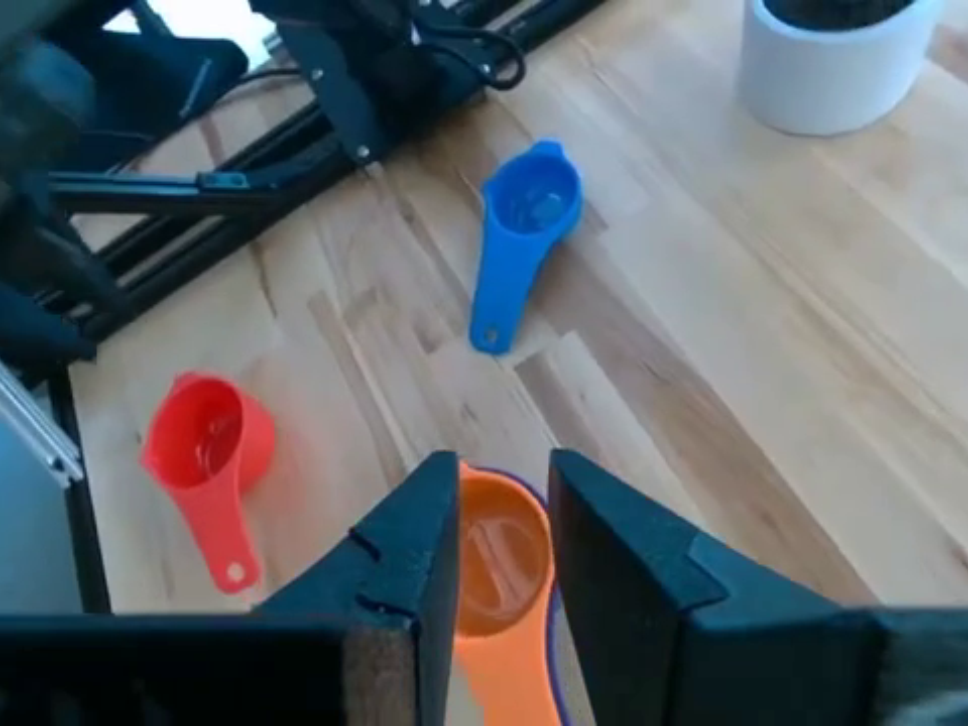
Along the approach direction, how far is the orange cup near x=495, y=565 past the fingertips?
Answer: 198 mm
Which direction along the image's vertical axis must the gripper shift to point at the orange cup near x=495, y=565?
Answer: down
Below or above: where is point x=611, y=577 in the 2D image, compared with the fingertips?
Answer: below
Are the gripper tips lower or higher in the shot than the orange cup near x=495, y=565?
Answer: higher
